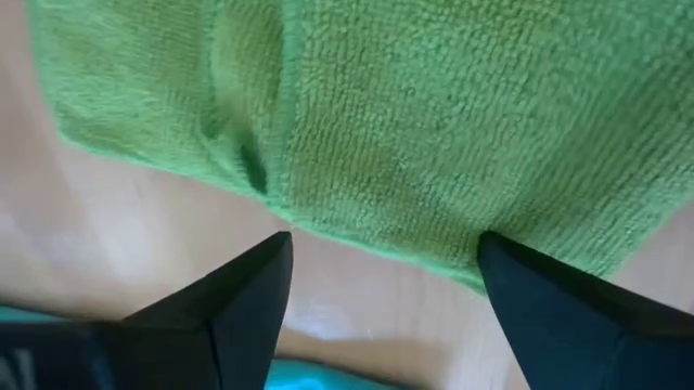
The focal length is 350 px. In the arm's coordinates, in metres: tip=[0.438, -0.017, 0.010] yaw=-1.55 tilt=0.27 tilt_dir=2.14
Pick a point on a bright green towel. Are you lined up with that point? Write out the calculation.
Bright green towel: at (423, 122)
Where the gripper would land: (382, 244)
Gap right in the image ≈ 0.009 m
Gap up in the image ≈ 0.040 m
Image right, in the arm's axes = (cos(yaw), sin(yaw)) = (cos(-1.55), sin(-1.55)) = (0.021, -1.000)
Image up, in the arm's axes = (-sin(yaw), cos(yaw)) = (1.000, 0.021)
Move = gap right * image right + gap up * image up = 0.009 * (0.021, -1.000) + 0.040 * (1.000, 0.021) = (0.040, -0.008) m
Goal = tip + move = (0.438, -0.017) + (0.040, -0.008) = (0.478, -0.025) m
Distance to move = sqrt(0.040^2 + (-0.008)^2) = 0.041 m
Lined up (within 0.02 m)? 0.041 >= 0.02, so no
